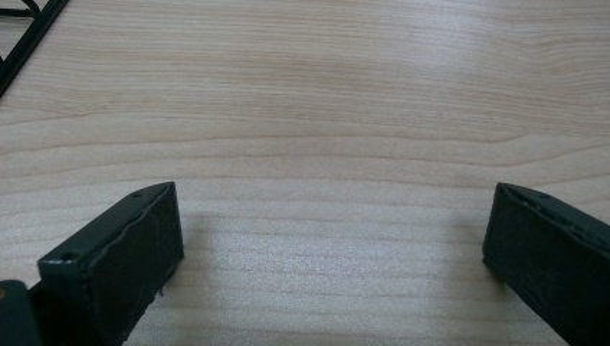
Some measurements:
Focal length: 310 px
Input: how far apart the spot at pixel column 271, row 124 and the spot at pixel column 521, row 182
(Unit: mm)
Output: ~91 millimetres
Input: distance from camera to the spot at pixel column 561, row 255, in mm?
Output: ~62 millimetres
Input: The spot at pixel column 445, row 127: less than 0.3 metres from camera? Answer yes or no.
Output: yes
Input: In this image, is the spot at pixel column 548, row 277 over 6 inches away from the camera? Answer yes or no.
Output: no
